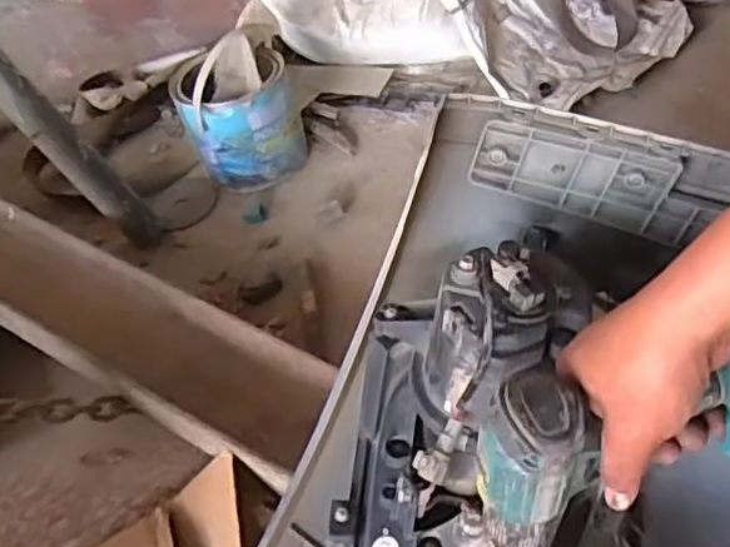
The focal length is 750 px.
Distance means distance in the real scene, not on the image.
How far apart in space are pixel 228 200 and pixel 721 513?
788mm

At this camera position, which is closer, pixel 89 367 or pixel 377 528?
pixel 377 528

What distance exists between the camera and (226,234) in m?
1.085

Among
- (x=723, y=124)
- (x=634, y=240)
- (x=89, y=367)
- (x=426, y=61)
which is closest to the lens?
(x=634, y=240)

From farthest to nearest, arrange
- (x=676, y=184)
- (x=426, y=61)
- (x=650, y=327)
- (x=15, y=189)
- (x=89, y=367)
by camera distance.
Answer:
1. (x=15, y=189)
2. (x=426, y=61)
3. (x=89, y=367)
4. (x=676, y=184)
5. (x=650, y=327)

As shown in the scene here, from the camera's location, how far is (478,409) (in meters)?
0.524

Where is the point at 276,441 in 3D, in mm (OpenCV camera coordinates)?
(-83, 164, 816)

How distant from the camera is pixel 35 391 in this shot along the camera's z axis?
0.929m

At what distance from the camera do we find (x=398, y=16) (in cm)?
120.5

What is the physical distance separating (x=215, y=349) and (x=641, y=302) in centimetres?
58.5

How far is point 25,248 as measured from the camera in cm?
104.3

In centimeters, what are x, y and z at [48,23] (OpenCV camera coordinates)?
(-51.1, -41.7, 126.6)

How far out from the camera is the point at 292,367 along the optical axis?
0.848m

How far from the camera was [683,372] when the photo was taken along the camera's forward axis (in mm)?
392

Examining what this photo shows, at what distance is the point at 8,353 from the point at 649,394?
2.618 ft

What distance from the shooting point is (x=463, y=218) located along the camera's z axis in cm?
65.4

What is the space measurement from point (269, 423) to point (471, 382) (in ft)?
1.193

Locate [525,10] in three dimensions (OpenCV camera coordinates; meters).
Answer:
(0.258, -0.422, 1.134)

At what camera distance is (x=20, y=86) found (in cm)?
95.3

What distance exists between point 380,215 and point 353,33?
0.345m

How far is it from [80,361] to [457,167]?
0.514 metres

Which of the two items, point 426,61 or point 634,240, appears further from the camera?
point 426,61

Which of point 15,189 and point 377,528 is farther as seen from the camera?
point 15,189
